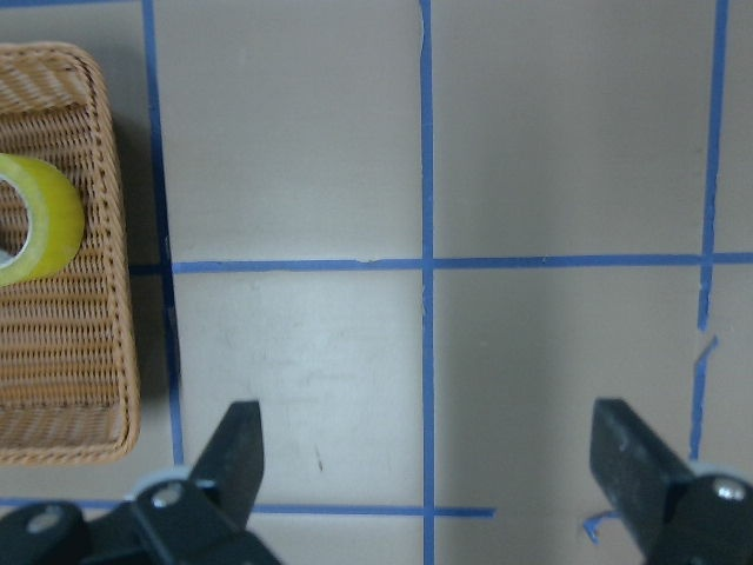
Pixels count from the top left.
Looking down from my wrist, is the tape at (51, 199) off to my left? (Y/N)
Y
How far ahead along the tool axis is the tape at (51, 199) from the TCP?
29.9 cm
